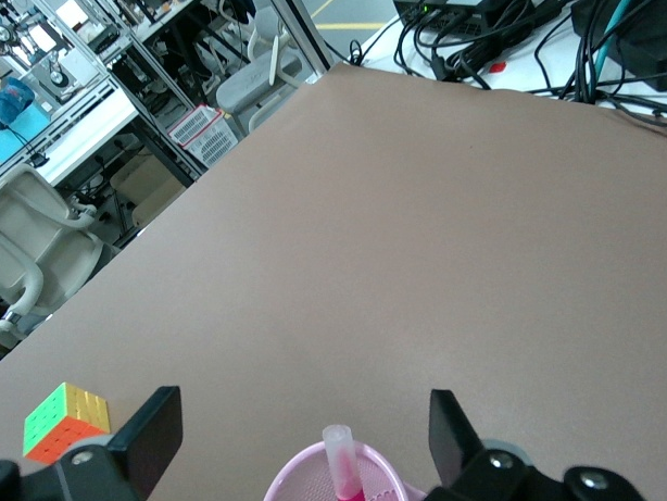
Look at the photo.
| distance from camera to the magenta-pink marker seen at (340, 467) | 216 millimetres. |
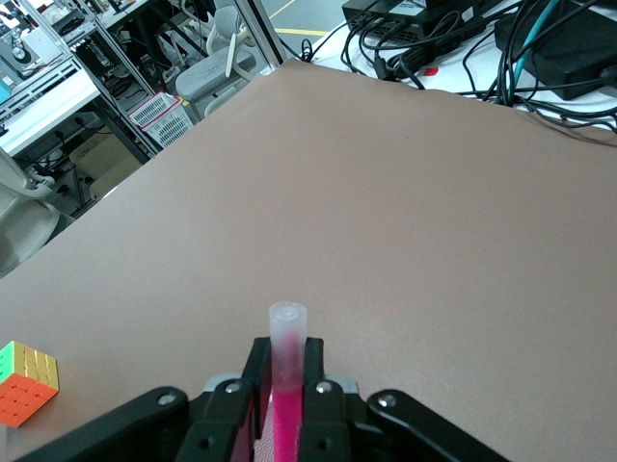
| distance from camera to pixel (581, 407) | 236 millimetres. |
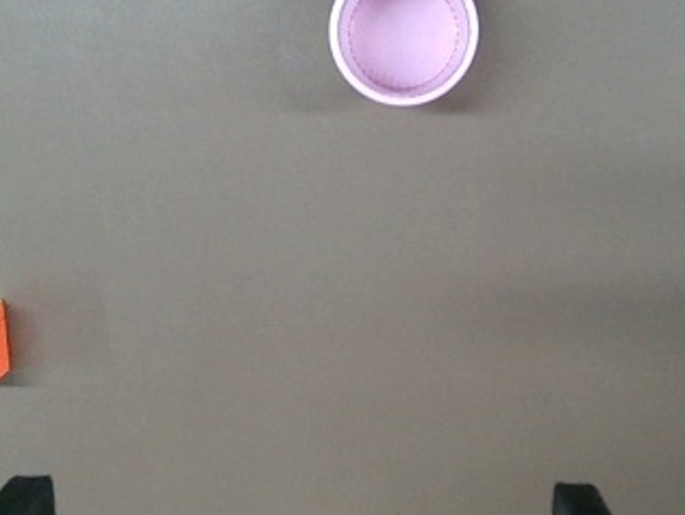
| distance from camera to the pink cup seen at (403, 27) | 592 millimetres. |
